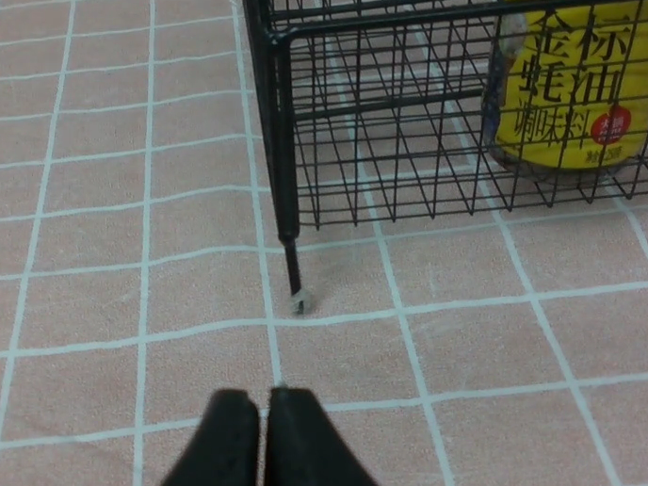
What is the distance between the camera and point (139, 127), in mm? 429
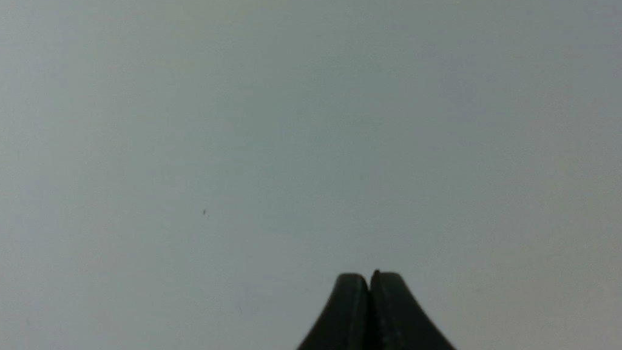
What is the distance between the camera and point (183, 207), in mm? 560
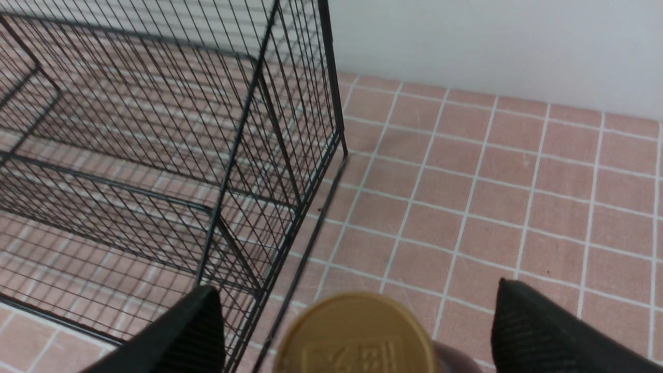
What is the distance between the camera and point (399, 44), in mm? 487
